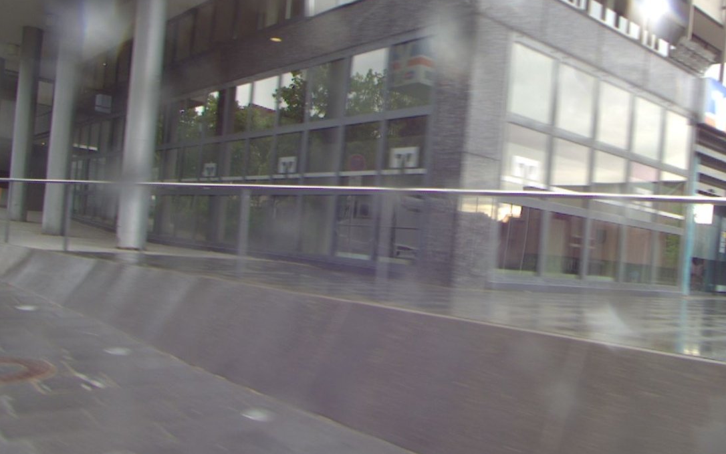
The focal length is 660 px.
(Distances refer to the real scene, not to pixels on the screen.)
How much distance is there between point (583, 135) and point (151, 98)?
270 inches

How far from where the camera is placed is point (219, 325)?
6.02 meters

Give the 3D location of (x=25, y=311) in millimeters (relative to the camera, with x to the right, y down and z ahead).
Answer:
(-3512, 867, 7389)

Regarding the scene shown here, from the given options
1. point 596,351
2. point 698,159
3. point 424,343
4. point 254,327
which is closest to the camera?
point 596,351

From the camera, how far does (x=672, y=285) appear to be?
1123 centimetres

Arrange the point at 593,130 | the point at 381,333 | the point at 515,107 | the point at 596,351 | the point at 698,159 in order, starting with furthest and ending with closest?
the point at 698,159 → the point at 593,130 → the point at 515,107 → the point at 381,333 → the point at 596,351

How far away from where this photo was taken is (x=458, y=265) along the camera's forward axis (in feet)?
25.6

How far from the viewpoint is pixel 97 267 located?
7.94 metres

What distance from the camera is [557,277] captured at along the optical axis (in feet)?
31.3

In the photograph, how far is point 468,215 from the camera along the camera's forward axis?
25.8 ft

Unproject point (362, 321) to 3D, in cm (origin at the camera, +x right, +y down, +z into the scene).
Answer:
(1, 69, 507)

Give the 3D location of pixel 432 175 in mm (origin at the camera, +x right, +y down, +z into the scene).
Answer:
(895, -619, 8260)

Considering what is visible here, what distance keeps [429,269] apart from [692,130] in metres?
6.30

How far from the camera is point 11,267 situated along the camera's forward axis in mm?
9145

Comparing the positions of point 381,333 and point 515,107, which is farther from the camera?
point 515,107

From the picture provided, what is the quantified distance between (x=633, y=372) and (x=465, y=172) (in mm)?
4441

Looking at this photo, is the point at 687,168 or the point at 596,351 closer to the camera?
the point at 596,351

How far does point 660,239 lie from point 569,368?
8.43m

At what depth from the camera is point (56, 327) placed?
22.4 feet

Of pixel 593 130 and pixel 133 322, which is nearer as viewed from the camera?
pixel 133 322

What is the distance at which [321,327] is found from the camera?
17.3ft

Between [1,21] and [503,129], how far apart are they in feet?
50.0

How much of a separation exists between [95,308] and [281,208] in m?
4.49
